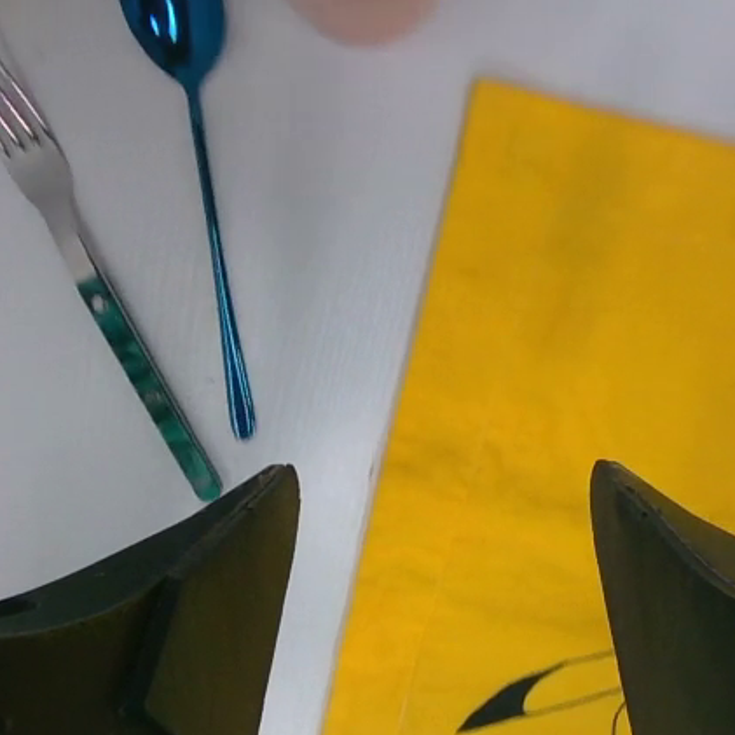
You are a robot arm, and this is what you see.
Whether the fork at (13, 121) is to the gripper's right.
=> No
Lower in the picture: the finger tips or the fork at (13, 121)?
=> The finger tips are lower in the picture.
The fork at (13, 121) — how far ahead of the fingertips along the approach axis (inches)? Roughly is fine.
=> The fork at (13, 121) is 7 inches ahead.
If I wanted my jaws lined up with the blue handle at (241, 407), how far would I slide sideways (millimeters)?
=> 95 millimeters left, more or less.
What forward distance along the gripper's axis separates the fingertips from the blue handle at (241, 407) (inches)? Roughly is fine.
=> About 5 inches, forward only.
